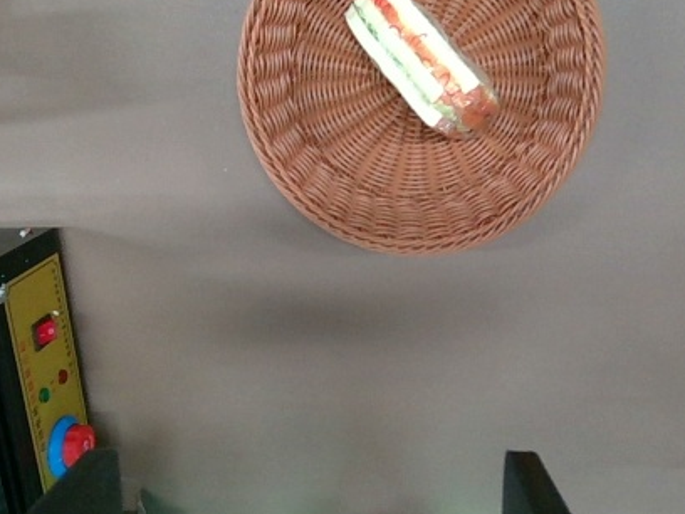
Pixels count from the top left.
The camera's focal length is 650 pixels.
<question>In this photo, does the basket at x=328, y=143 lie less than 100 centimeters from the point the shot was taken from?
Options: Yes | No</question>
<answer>Yes</answer>
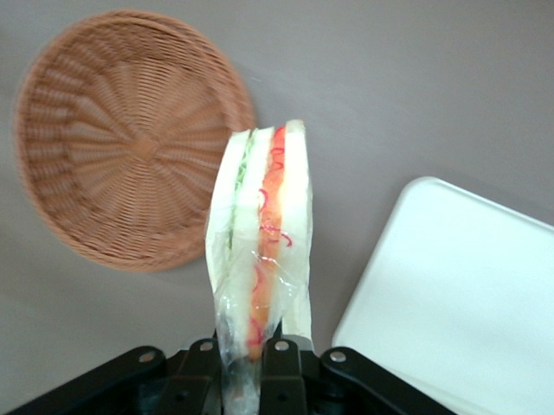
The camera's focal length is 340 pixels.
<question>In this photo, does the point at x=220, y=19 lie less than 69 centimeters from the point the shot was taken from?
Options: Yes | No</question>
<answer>Yes</answer>
